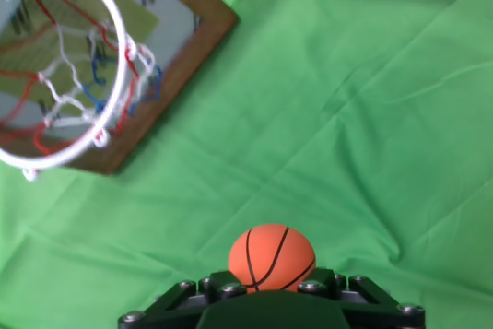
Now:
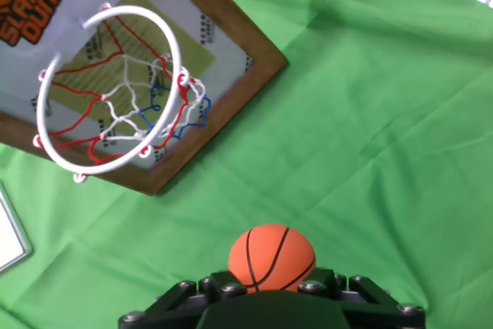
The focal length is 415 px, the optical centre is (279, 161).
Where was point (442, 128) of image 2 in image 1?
[401, 76]
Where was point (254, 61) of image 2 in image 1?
[202, 20]
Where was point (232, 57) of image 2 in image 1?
[178, 17]
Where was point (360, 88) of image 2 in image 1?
[317, 41]
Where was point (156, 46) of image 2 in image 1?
[92, 12]
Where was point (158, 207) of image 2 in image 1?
[118, 187]
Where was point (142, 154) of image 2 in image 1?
[97, 140]
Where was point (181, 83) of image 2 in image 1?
[129, 57]
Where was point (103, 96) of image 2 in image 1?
[40, 75]
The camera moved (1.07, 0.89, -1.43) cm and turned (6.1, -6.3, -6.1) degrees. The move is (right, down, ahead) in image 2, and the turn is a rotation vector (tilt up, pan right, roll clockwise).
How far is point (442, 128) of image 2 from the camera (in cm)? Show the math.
In image 1: (401, 76)
Lens distortion: small
With the camera's turn undone = (401, 76) rotated by (-6.1, 6.3, 6.1) degrees = (457, 135)
Parallax in x = 457 − 442 = 15 px
Pixels from centre = 457 − 279 = 178 px
Depth = (focal length × move right − pixels from centre × move ahead) / parallax = (415 × 1.07 − 178 × (-1.43)) / 15 = (444.05 − (-254.54)) / 15 = 698.59 / 15 = 46.6 cm
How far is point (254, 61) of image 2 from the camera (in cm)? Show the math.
In image 1: (202, 20)
Lens distortion: small
With the camera's turn undone = (202, 20) rotated by (-6.1, 6.3, 6.1) degrees = (262, 64)
Parallax in x = 262 − 254 = 8 px, too small to triangulate
Depth ≈ 49.7 cm
